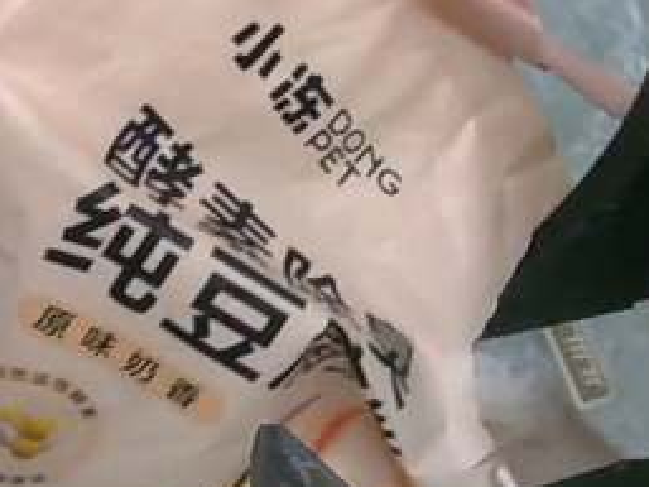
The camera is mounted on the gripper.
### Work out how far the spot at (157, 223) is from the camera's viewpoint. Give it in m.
0.217

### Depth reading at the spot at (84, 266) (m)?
0.217

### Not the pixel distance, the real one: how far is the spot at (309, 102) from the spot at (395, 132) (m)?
0.030

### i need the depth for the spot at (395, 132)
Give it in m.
0.263

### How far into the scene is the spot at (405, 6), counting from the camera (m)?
0.247

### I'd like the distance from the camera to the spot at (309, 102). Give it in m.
0.244

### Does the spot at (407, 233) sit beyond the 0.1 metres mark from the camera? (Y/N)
Y.

